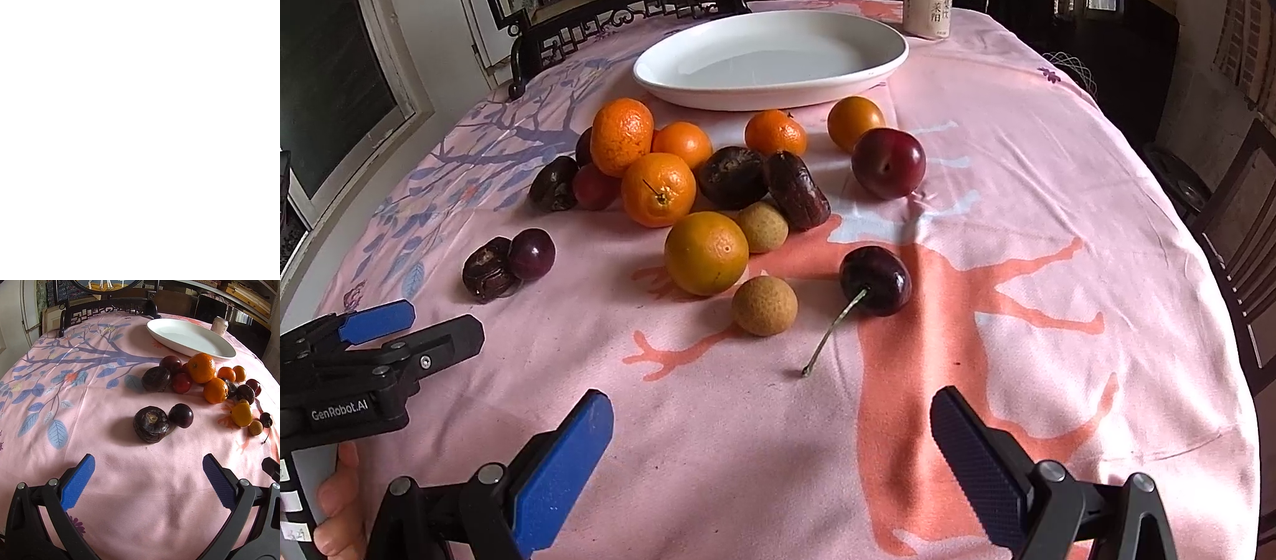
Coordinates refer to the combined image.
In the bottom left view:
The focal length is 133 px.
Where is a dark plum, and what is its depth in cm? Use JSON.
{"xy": [180, 415], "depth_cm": 14.2}
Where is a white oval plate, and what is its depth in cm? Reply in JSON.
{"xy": [191, 338], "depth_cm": 33.4}
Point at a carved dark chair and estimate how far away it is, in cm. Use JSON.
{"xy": [104, 312], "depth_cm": 37.6}
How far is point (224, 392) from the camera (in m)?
0.167
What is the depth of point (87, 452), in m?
0.128
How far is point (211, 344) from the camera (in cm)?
33.9
